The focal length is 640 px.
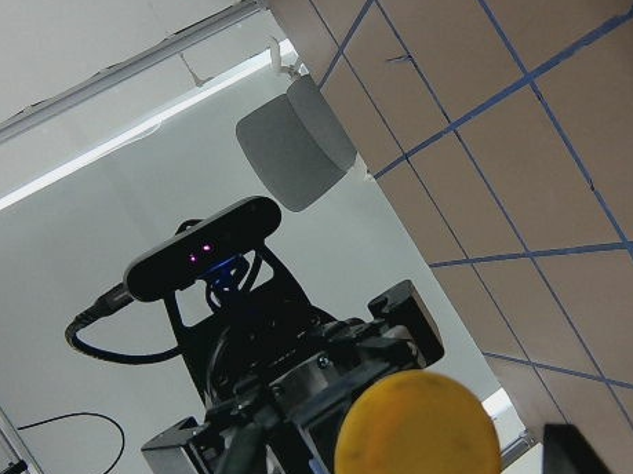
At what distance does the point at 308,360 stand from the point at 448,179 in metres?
0.895

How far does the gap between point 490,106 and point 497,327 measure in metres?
0.591

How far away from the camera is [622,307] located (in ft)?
2.806

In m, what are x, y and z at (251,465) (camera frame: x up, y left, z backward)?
(-0.046, 0.013, -0.130)

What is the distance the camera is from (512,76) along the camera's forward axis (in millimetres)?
782

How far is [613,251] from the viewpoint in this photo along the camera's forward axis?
80.2 centimetres

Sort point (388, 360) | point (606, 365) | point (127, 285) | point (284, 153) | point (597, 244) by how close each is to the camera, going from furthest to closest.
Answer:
point (284, 153), point (606, 365), point (597, 244), point (127, 285), point (388, 360)

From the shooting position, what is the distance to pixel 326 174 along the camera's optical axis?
2.214 metres

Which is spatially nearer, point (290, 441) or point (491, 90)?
point (290, 441)

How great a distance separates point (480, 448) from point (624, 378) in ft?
3.088

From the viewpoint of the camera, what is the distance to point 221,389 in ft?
1.004

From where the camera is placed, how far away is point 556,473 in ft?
0.424

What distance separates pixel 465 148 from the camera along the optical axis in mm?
1000

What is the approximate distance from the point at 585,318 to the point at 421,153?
40.8 centimetres

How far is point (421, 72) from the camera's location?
98.7 centimetres

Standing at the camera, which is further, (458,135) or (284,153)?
(284,153)

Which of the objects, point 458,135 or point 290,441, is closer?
point 290,441

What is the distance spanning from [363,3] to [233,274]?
80.4cm

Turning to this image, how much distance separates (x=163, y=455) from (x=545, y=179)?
28.57 inches

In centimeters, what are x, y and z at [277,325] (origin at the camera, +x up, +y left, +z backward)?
(-4.4, 1.9, -31.9)

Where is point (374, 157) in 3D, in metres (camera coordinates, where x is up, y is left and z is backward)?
(0.174, -0.127, -1.392)

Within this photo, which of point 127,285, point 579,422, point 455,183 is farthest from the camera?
point 579,422

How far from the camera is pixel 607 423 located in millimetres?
1104
